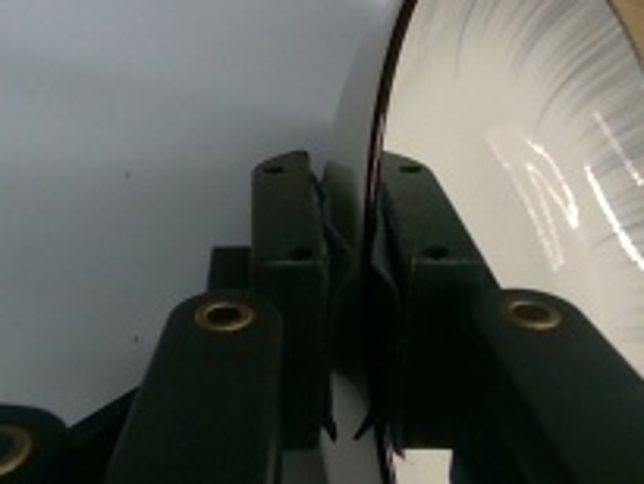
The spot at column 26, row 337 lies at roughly 11.3 centimeters from the camera.
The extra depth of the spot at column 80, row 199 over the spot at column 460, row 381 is 4.6 centimeters.
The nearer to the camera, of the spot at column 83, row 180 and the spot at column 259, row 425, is the spot at column 259, row 425.
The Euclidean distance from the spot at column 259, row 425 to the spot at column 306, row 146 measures 12.3 centimeters.
